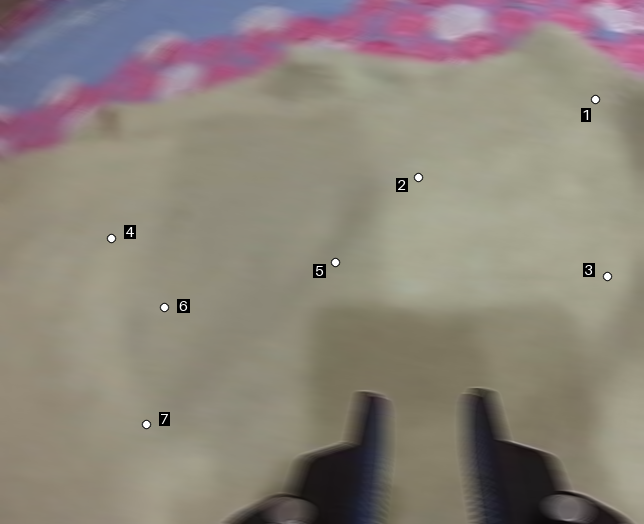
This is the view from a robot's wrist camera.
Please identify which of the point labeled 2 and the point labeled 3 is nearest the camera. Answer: The point labeled 3
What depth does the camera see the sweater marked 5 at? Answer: Roughly 0.20 meters
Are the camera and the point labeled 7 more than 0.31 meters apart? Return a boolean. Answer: False
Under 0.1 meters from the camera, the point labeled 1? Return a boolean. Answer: False
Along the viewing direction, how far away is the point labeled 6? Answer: Roughly 0.22 meters
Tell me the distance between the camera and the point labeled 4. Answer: Roughly 0.25 meters
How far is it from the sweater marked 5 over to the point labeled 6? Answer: Roughly 0.08 meters
